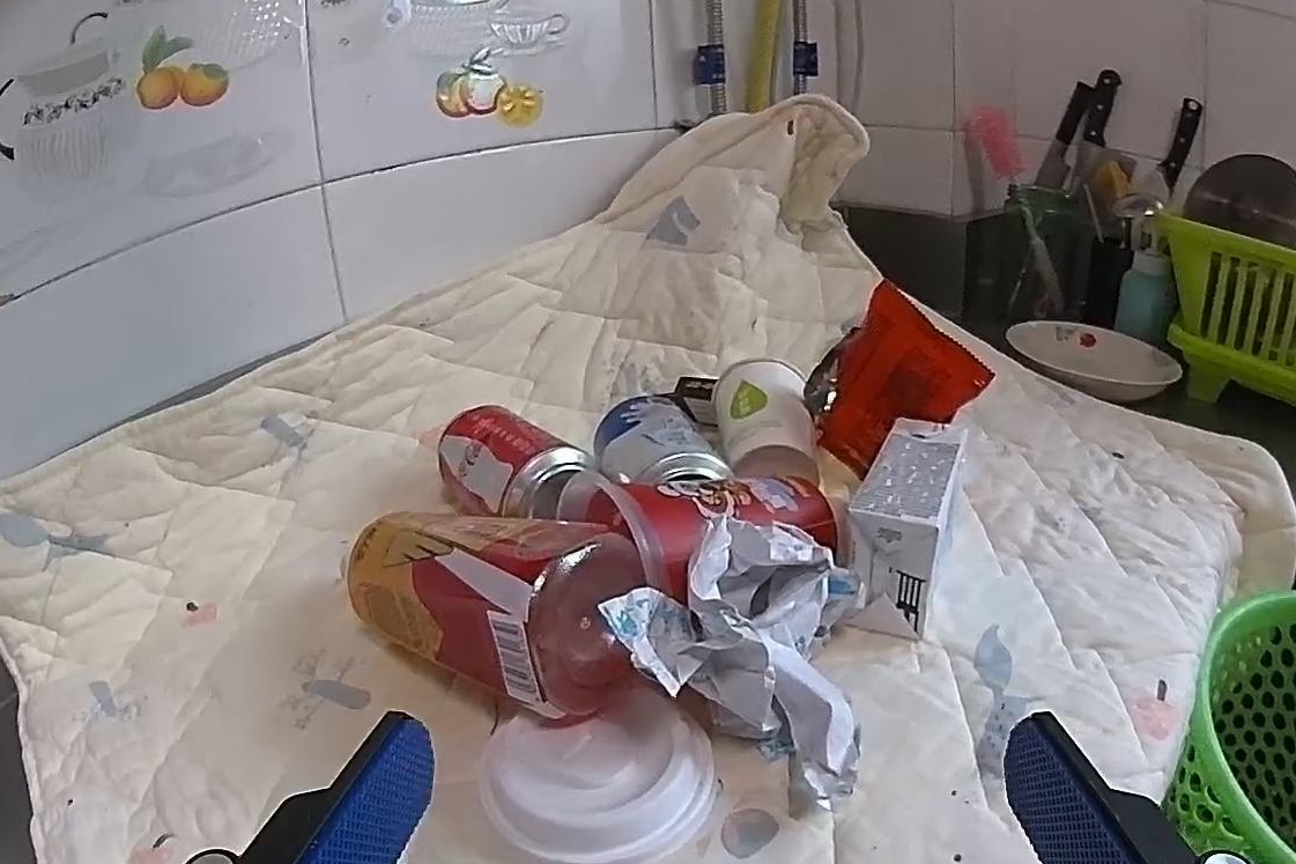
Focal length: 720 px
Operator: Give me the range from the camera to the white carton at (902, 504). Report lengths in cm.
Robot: About 30.4 centimetres from the camera.
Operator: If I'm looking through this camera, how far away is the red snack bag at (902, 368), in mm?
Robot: 376 millimetres, roughly.
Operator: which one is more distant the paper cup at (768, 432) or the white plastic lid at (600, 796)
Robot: The paper cup is further.
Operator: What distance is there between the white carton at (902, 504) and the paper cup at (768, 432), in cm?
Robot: Roughly 11.3 centimetres.
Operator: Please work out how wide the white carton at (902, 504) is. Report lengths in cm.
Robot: Somewhere near 4.4 centimetres.
